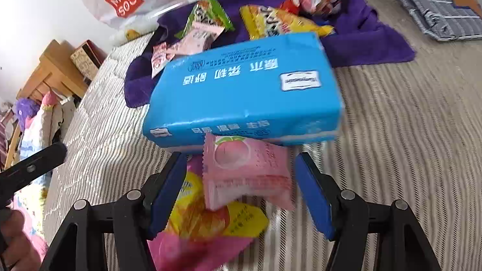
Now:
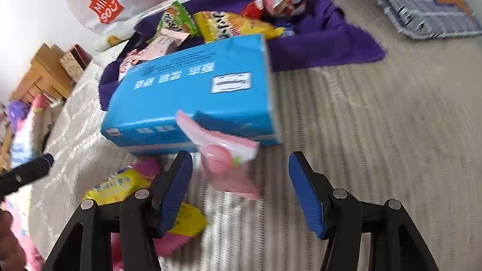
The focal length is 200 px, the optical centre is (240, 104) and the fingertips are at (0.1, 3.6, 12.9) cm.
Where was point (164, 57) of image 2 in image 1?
[209, 51]
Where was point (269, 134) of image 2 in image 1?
[331, 130]
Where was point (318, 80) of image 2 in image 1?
[360, 78]
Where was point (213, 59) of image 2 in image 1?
[274, 55]
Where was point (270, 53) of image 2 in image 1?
[325, 51]
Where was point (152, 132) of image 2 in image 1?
[210, 131]
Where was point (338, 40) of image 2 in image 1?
[377, 40]
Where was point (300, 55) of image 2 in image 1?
[344, 53]
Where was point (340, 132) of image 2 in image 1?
[385, 128]
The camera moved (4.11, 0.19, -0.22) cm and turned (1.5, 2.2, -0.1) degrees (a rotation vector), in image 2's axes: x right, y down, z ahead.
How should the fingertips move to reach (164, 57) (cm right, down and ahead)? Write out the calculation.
Same point in image 1: (209, 51)
Lens distortion: too large to triangulate
Depth by eye ≈ 18.0 cm
Right of the camera ≈ -7.4 cm
Down from the camera ≈ -4.5 cm
Offset = (right, down, depth) - fingertips = (-7.4, -4.5, 18.0) - (0.1, 3.6, 12.9) = (-7.5, -8.1, 5.1) cm
Between the fingers? no
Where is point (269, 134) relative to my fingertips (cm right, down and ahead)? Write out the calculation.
Same point in image 1: (331, 130)
Lens distortion: too large to triangulate
Depth by eye ≈ 13.9 cm
Right of the camera = (x - centre x) × depth / focal length = (269 - 240) × 13.9 / 200 = 2.0 cm
Down from the camera = (y - centre y) × depth / focal length = (134 - 104) × 13.9 / 200 = 2.1 cm
Offset = (right, down, depth) - fingertips = (2.0, 2.1, 13.9) - (0.1, 3.6, 12.9) = (1.9, -1.5, 1.0) cm
Between the fingers? maybe
